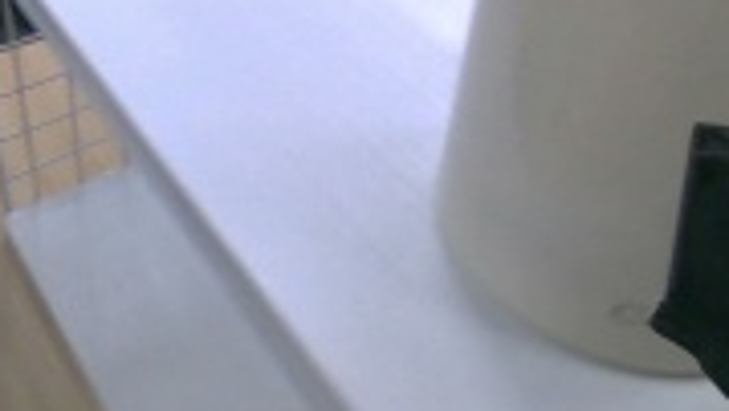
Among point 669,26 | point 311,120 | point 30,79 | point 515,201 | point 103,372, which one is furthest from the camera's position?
point 30,79

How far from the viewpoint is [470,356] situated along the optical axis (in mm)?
181

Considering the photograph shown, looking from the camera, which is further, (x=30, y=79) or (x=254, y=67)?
(x=30, y=79)

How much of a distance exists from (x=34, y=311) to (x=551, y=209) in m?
0.318

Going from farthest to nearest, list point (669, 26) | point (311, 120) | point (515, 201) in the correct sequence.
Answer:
point (311, 120) → point (515, 201) → point (669, 26)

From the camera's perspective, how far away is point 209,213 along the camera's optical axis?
19.6 centimetres

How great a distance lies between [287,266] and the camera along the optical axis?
18.9 centimetres

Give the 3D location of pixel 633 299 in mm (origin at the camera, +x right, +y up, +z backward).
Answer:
(46, -16, -168)

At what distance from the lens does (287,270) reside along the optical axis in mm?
188

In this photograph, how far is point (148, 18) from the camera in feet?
0.802

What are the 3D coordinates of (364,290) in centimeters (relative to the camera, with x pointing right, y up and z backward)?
(-0.1, -1.7, -18.8)

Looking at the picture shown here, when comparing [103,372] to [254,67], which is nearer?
[254,67]

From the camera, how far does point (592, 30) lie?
0.480ft

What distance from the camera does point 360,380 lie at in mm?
173

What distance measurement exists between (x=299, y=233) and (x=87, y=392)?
23.6 centimetres

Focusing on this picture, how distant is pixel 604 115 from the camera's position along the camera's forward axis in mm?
151

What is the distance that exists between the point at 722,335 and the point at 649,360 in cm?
8.7

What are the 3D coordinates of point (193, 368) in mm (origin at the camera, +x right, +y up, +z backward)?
(-77, -72, -395)

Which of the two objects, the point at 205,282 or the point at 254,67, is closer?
the point at 254,67

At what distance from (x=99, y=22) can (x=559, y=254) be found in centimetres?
14.3

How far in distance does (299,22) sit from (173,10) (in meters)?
0.037

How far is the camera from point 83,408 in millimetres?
384
